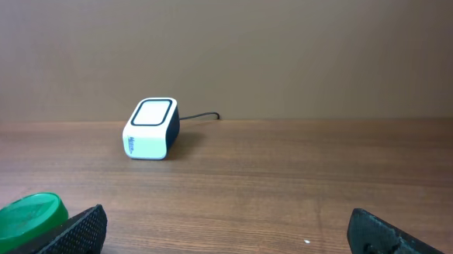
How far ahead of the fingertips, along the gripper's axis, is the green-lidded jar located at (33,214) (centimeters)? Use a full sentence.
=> Depth-wise, along the approach, the green-lidded jar located at (33,214) lies in front of the fingers by 12.0 centimeters.
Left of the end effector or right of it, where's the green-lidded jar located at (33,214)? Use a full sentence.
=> Relative to my fingers, the green-lidded jar located at (33,214) is on my left.
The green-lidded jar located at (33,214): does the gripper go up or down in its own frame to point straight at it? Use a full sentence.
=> To aim directly at the green-lidded jar located at (33,214), the end effector must shift, in its own frame, down.
